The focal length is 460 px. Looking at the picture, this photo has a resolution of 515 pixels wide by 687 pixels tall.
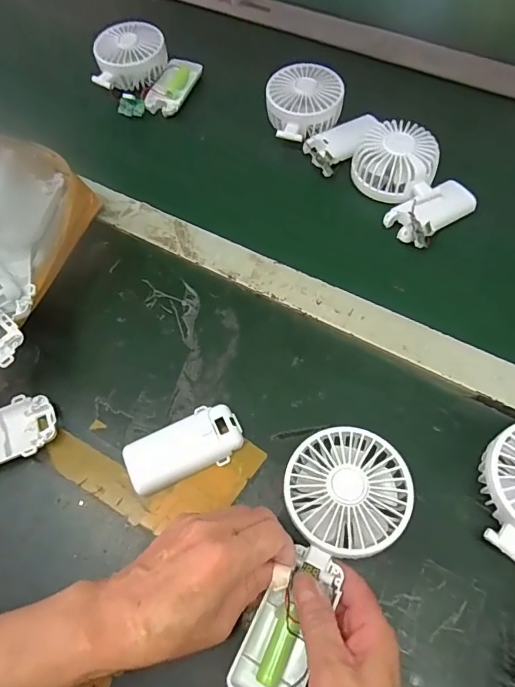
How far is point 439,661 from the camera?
0.312 meters

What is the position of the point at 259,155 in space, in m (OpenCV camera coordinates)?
(0.002, -0.223, 0.545)

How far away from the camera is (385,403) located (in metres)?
0.396

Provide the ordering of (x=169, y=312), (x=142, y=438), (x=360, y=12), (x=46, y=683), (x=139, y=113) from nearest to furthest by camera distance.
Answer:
1. (x=46, y=683)
2. (x=142, y=438)
3. (x=169, y=312)
4. (x=139, y=113)
5. (x=360, y=12)

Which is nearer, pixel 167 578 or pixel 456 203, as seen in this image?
pixel 167 578

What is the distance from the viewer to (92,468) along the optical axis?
1.238ft

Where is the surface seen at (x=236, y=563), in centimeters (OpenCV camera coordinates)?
(-1.3, 12.9, 26.9)

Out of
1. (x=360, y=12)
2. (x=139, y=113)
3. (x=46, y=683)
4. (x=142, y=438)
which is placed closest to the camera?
(x=46, y=683)

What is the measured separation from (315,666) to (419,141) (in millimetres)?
467

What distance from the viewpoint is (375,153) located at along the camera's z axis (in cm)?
47.2

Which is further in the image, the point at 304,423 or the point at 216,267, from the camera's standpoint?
the point at 216,267

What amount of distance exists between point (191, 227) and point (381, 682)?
408 millimetres

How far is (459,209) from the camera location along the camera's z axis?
472mm

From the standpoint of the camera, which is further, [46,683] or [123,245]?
[123,245]

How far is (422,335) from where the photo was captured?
41.3cm

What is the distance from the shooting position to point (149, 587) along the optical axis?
0.876ft

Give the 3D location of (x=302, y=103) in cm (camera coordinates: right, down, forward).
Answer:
(5.1, -27.1, 52.0)

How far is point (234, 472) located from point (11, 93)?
0.708 metres

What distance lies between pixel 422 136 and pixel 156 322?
0.336m

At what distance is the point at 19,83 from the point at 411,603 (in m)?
0.866

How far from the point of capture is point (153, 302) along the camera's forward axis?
449 millimetres

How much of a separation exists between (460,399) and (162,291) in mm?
291

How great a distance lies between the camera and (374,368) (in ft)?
1.341
